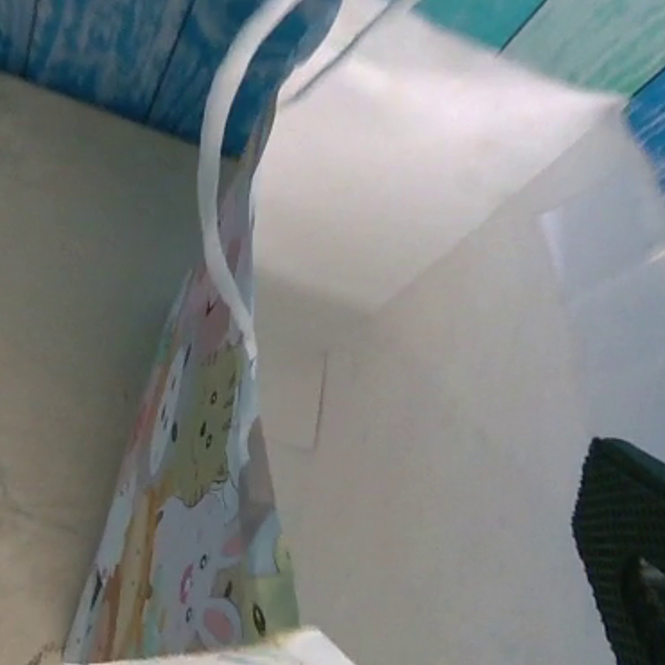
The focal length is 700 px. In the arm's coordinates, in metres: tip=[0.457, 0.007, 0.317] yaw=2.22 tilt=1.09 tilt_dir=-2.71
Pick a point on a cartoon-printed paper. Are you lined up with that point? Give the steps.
Cartoon-printed paper: pixel (190, 576)
Going straight down, the gripper lands at: (20, 629)
Offset right in the picture ≈ 0.025 m
Offset up in the picture ≈ 0.002 m
Picture right, in the arm's axes = (cos(yaw), sin(yaw)) = (cos(2.22), sin(2.22)) = (-0.605, 0.797)
Picture up, in the arm's axes = (-sin(yaw), cos(yaw)) = (-0.797, -0.605)
Move = offset right × picture right + offset up × picture up = 0.025 × (-0.605, 0.797) + 0.002 × (-0.797, -0.605) = (-0.017, 0.019) m
New position = tip + move = (0.457, 0.007) + (-0.017, 0.019) = (0.440, 0.026) m
Distance to move = √((-0.017)² + 0.019²) = 0.025 m
Lined up (within 0.02 m)? 0.025 ≥ 0.02, so no
